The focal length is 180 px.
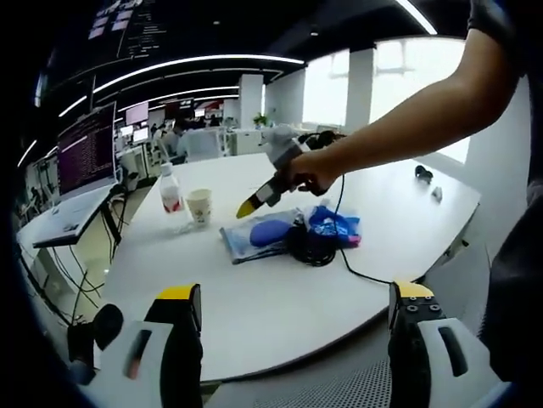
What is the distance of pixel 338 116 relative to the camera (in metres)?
3.331

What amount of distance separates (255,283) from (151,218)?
0.428 meters

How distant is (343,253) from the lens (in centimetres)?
37.0

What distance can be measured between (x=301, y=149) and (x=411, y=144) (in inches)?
7.61

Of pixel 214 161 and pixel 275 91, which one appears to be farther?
pixel 275 91

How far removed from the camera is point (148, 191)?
250.6 cm

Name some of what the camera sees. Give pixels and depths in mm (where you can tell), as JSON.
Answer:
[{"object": "water bottle", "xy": [170, 189]}, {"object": "laptop", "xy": [85, 161]}, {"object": "crumpled blue wrapper", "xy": [335, 225], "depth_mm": 402}, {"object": "paper cup", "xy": [199, 206], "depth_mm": 405}, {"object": "clear plastic packet", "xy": [254, 238]}]

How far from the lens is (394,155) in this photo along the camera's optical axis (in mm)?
225

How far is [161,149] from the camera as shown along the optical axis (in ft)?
6.989

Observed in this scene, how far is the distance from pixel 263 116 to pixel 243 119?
2031 millimetres

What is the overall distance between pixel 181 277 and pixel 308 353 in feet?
0.864

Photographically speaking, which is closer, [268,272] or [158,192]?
[268,272]

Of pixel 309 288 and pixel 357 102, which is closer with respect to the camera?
pixel 309 288

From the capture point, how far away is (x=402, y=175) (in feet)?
3.192

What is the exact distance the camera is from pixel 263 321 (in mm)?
232

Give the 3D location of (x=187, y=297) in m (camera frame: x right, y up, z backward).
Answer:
(-0.059, -0.050, -0.082)

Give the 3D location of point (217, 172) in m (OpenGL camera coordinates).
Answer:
(-0.353, 0.182, -0.830)

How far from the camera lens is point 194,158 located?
2.037 m
